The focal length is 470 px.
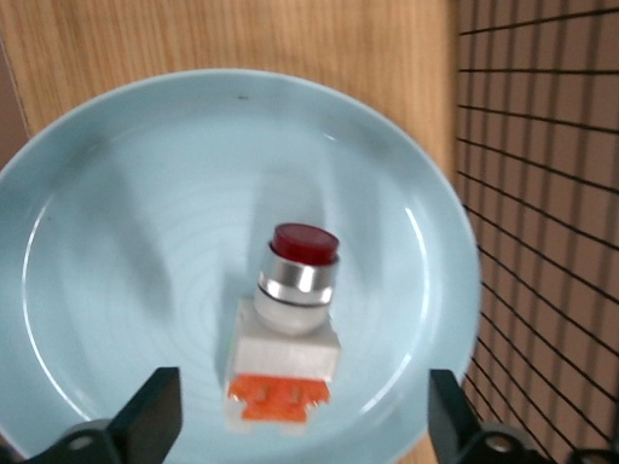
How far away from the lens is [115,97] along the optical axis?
5.52 inches

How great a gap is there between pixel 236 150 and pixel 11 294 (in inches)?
3.67

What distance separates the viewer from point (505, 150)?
14.8cm

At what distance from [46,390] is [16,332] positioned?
2.7 cm

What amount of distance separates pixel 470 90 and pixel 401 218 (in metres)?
0.053

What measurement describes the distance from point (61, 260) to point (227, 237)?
2.35 inches

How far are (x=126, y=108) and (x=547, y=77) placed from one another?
0.406 ft

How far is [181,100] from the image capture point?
0.153 meters

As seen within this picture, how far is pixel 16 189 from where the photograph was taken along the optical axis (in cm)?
14.8

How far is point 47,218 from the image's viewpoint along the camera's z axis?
0.165m

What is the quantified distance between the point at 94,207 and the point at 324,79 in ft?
0.305

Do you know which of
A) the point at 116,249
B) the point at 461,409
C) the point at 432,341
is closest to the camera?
the point at 461,409

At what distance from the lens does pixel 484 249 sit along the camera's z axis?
0.564 ft

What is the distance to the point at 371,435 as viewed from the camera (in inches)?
8.20

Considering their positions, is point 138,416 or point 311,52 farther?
point 311,52

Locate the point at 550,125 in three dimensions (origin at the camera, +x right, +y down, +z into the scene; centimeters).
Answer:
(6.6, -2.9, 12.3)

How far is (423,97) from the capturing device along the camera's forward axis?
171 millimetres

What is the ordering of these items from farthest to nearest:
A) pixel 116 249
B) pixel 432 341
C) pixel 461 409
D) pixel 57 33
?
pixel 432 341
pixel 116 249
pixel 57 33
pixel 461 409

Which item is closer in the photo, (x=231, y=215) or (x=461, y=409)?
(x=461, y=409)

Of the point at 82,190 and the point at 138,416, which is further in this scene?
the point at 82,190

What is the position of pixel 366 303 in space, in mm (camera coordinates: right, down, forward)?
(24, 30, 193)

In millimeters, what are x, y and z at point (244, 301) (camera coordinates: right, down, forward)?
(-25, 27, 183)

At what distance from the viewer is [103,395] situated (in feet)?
0.636
